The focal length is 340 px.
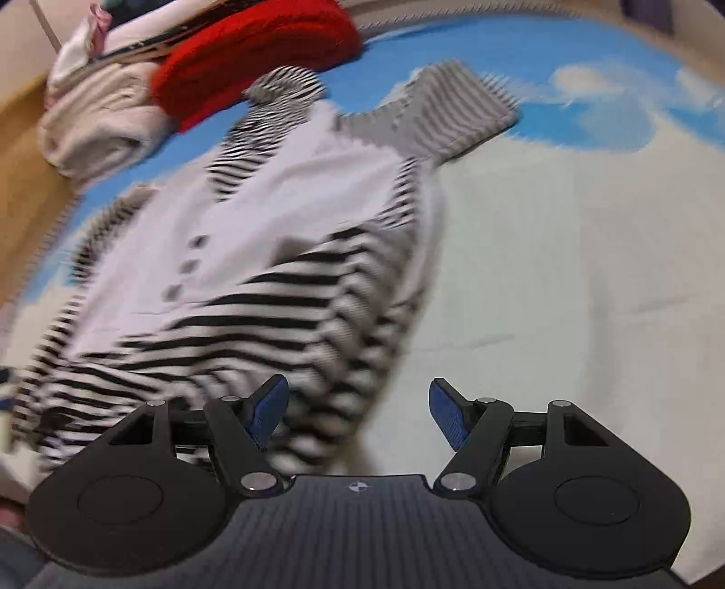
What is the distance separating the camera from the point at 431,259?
0.871 feet

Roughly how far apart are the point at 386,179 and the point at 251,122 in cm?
43.7

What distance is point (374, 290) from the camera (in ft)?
0.73

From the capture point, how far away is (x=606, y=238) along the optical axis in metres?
0.22

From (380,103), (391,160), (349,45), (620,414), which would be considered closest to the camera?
(620,414)

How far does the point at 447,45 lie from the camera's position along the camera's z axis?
62.1 centimetres

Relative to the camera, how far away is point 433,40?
67.4 centimetres

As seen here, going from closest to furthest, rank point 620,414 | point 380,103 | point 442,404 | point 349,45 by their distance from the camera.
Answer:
point 442,404, point 620,414, point 380,103, point 349,45

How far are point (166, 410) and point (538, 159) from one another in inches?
14.77

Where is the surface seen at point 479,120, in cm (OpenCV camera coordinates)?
(14.6, -22.3, 35.2)

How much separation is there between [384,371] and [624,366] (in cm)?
16.1

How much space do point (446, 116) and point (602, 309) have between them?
296 mm

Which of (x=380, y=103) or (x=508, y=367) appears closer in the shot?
(x=508, y=367)

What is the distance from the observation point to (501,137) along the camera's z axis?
339mm

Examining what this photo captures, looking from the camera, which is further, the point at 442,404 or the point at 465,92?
the point at 465,92

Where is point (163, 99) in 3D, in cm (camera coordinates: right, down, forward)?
(-57.1, -59.8, 73.9)

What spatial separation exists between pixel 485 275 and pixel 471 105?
0.26 metres

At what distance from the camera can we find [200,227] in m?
0.40

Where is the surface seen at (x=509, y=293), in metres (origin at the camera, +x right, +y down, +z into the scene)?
(0.108, -0.008, 0.228)

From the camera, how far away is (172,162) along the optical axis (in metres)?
0.69

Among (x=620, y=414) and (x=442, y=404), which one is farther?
(x=620, y=414)

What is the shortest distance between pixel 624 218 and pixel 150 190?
72.8 cm

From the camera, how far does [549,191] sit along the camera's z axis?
270 mm
